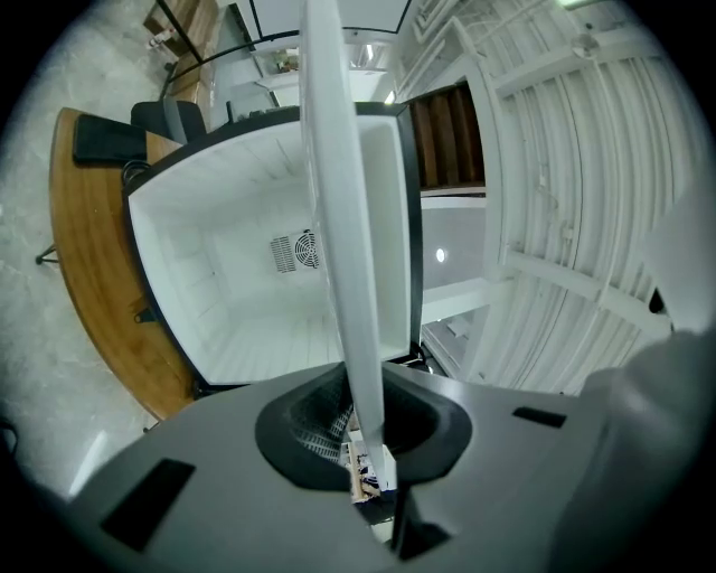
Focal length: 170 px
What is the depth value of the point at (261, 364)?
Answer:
roughly 291 millimetres
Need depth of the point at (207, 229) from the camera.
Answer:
roughly 321 millimetres
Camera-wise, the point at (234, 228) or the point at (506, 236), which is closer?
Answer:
the point at (234, 228)
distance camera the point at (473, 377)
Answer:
roughly 2024 millimetres
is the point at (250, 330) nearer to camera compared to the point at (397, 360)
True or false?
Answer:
false
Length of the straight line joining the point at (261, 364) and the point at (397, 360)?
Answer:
roughly 266 millimetres
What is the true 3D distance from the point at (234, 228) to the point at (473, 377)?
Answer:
roughly 3029 millimetres
